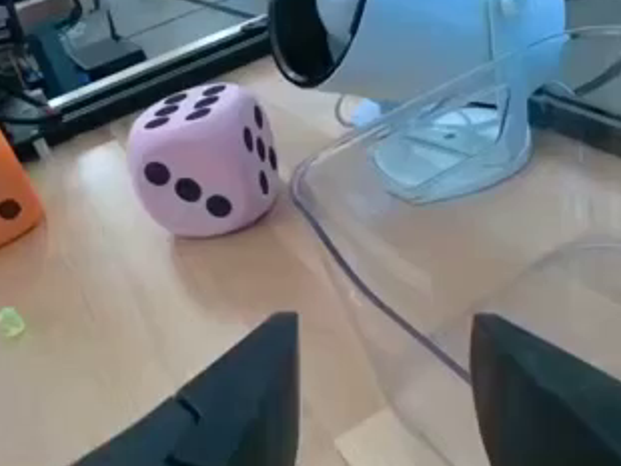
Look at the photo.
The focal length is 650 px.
The pink die is roughly 3.7 inches across.
